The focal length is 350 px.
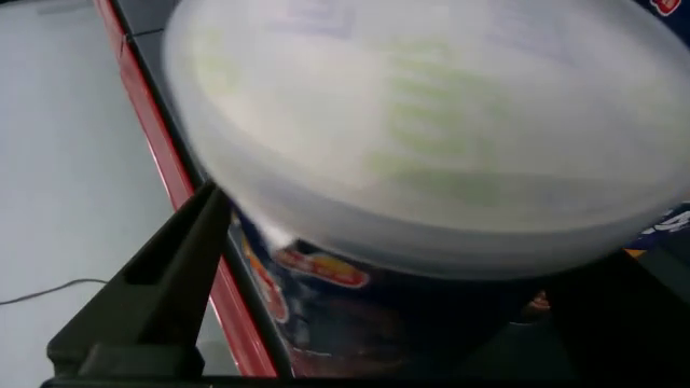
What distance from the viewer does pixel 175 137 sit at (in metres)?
0.324

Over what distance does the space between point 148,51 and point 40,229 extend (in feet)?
3.803

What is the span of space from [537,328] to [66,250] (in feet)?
4.539

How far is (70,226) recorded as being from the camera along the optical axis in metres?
1.200

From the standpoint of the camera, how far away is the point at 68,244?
1.167 meters

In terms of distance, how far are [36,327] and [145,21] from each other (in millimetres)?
1047

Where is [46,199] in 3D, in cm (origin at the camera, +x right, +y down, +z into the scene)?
(-104.3, 1.8, 125.2)

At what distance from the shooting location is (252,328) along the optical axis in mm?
225

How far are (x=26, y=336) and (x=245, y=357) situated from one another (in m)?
1.185

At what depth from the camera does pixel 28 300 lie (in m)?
1.070

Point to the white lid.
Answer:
(432,128)

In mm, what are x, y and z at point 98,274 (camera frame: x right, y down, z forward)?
(-765, 248, 1112)

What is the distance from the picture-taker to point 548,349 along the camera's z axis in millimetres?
222

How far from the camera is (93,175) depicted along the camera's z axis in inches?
50.81

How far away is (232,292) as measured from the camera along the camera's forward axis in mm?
240
